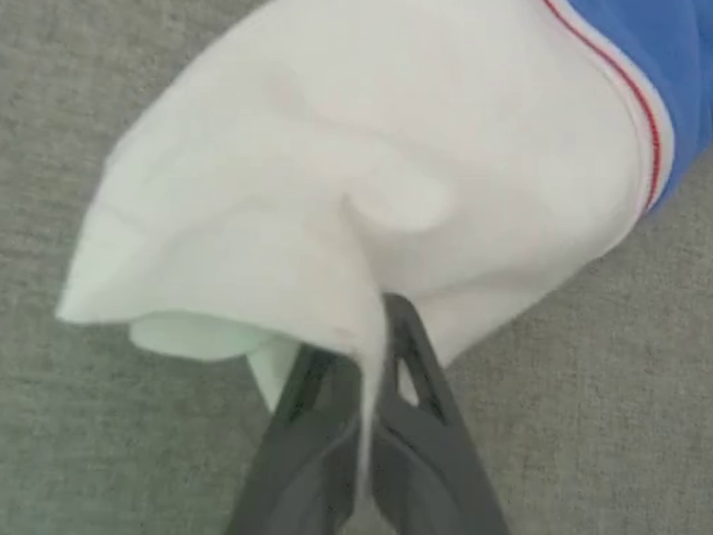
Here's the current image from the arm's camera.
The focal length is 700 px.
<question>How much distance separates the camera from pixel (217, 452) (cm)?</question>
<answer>13.0</answer>
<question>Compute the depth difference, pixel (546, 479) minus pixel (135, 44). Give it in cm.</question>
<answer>3.4</answer>
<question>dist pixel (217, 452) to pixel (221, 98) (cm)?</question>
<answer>6.3</answer>
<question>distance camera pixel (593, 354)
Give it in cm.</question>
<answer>17.2</answer>
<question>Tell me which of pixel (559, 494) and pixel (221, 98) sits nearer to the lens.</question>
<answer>pixel (221, 98)</answer>
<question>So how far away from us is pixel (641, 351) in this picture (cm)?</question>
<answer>18.0</answer>
